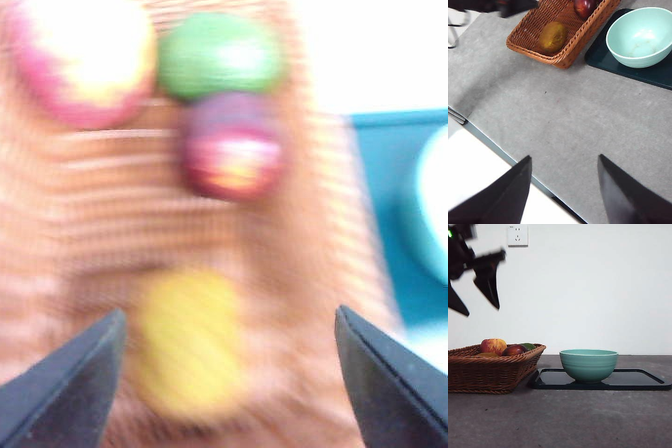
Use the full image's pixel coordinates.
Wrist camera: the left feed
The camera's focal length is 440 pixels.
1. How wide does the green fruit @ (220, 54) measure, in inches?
1.9 in
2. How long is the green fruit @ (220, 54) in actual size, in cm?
7.3 cm
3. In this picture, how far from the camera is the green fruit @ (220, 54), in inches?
10.2 in
